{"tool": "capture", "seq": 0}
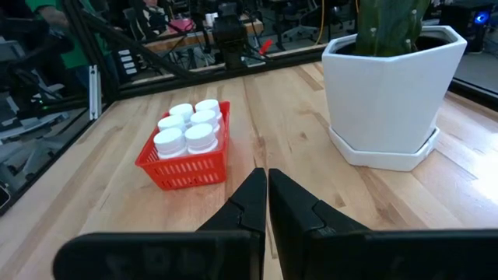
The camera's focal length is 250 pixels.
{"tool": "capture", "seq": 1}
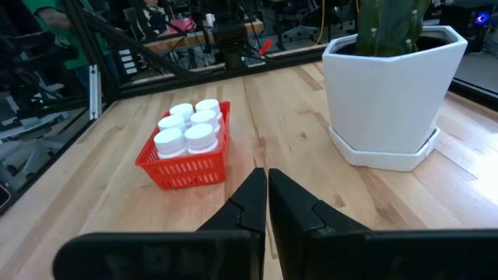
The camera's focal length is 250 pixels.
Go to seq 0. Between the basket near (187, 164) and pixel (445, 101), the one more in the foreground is the basket near (187, 164).
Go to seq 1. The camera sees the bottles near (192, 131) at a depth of 12.4 in.
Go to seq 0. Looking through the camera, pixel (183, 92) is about 26.7 in away.
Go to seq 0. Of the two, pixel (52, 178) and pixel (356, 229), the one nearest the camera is pixel (356, 229).
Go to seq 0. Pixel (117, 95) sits 28.3 in from the camera.
